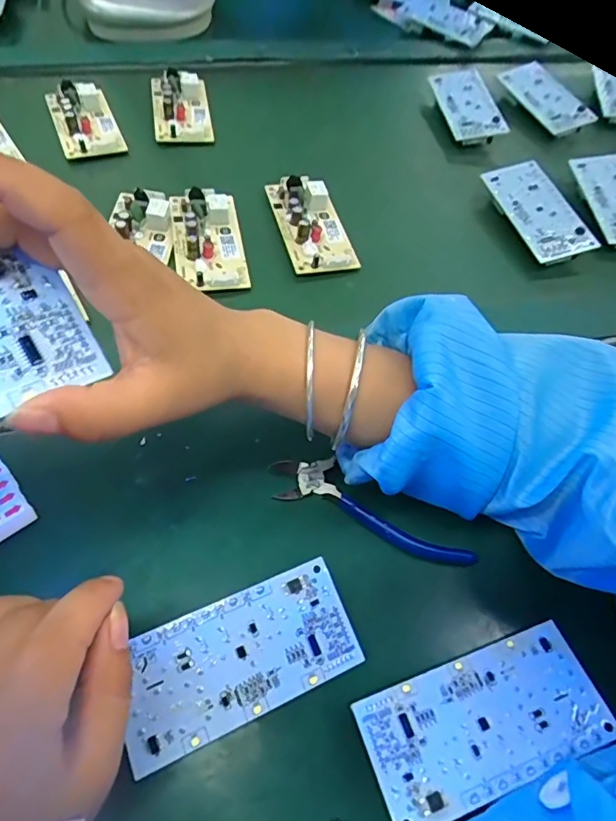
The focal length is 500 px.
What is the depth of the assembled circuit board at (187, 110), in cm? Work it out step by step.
Edge pixels: (181, 70), (181, 143)
Actual size ~ 7.3 cm
Size in pixels = 143 - 70 = 73 px
Distance from the camera = focal length * actual size / size in pixels = 500 * 7.3 / 73 = 50.0 cm
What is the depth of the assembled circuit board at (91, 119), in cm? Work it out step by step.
Edge pixels: (69, 79), (97, 157)
Actual size ~ 7.8 cm
Size in pixels = sqrt((97 - 69)**2 + (157 - 79)**2) = 83 px
Distance from the camera = focal length * actual size / size in pixels = 500 * 7.8 / 83 = 47.0 cm
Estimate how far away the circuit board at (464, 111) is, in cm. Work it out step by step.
Edge pixels: (451, 71), (486, 142)
Actual size ~ 8.2 cm
Size in pixels = sqrt((486 - 451)**2 + (142 - 71)**2) = 79 px
Distance from the camera = focal length * actual size / size in pixels = 500 * 8.2 / 79 = 51.9 cm
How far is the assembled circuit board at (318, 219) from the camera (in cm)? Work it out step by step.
Edge pixels: (291, 174), (330, 272)
Actual size ~ 8.9 cm
Size in pixels = sqrt((330 - 291)**2 + (272 - 174)**2) = 105 px
Distance from the camera = focal length * actual size / size in pixels = 500 * 8.9 / 105 = 42.4 cm
